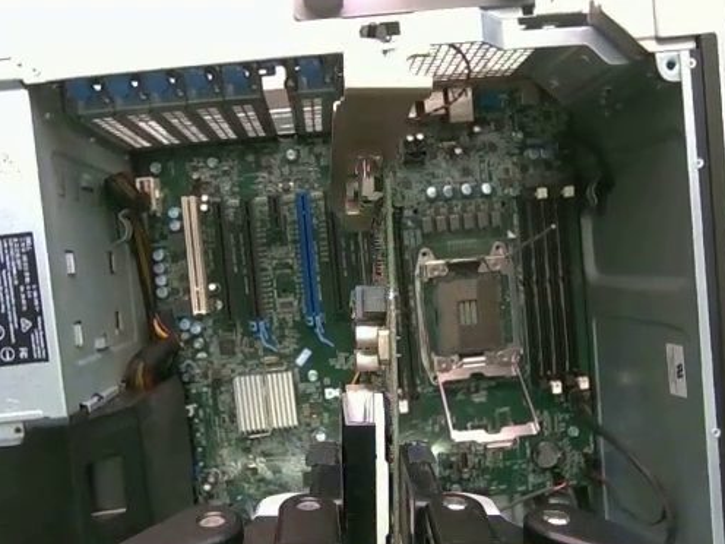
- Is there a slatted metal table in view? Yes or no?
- No.
